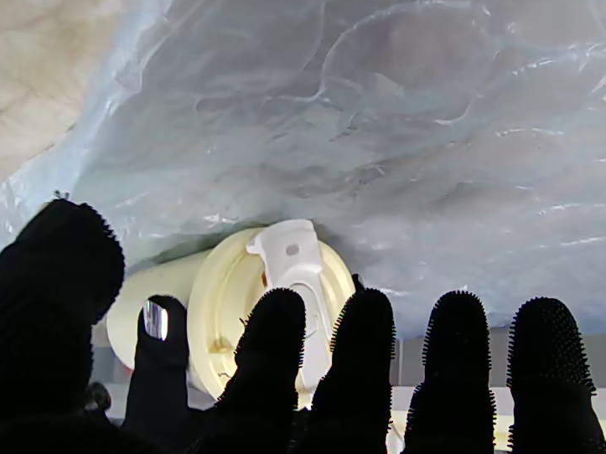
Please give distance of pixel x=387, y=97 from pixel x=458, y=17. Report lengths in meters. Answer in JSON.
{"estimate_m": 0.033}
how far pixel x=106, y=114 from pixel x=37, y=174
Report lengths in meters. Answer in JSON.
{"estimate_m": 0.063}
Check whether the distance from the camera to pixel x=458, y=17 exceeds 0.2 meters. Answer in JSON.
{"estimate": false}
So how far is pixel x=594, y=329 from pixel x=484, y=136? Report lengths in meters. Answer in JSON.
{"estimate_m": 0.447}
